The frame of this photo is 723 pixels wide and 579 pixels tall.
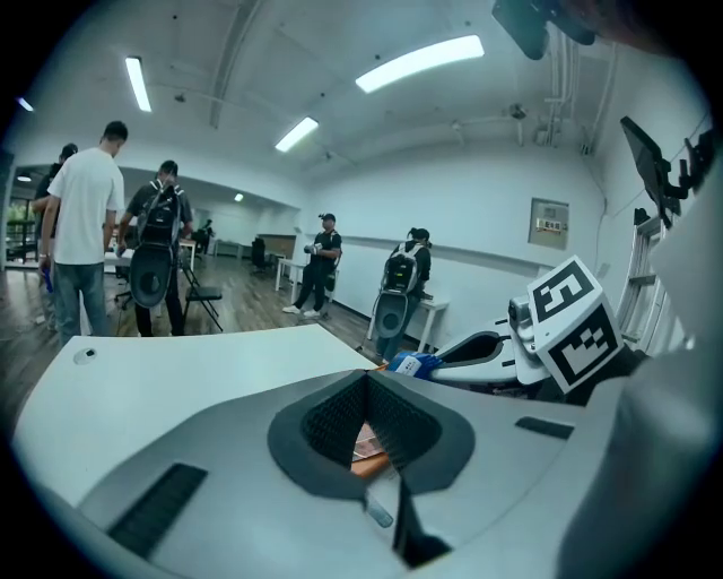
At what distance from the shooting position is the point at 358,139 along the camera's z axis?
8.036ft

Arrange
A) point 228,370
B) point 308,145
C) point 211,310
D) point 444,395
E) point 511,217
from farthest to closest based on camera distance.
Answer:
point 308,145
point 211,310
point 511,217
point 228,370
point 444,395

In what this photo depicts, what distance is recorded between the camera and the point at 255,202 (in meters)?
4.594

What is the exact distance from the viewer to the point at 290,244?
437.3cm

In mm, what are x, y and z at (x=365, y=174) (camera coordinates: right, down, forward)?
(30, -2177, 2956)

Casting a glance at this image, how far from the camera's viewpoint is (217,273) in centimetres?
358.0

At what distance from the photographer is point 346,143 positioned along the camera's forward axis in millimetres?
2598

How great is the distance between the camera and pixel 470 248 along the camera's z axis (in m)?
1.892

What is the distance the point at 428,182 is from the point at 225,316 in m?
3.389

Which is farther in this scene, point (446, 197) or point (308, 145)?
point (308, 145)

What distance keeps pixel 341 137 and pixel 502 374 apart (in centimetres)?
365.6

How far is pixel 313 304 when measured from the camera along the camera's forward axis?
3.084 m

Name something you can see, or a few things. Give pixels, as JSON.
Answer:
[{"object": "blue packet", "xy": [414, 365]}]

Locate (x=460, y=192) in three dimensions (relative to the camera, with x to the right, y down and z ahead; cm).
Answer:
(127.7, -125.4, 192.4)

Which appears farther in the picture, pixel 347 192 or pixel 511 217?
pixel 347 192

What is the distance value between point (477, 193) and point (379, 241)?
1.628m

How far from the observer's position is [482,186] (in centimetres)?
172.6

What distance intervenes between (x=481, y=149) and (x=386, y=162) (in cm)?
158.4
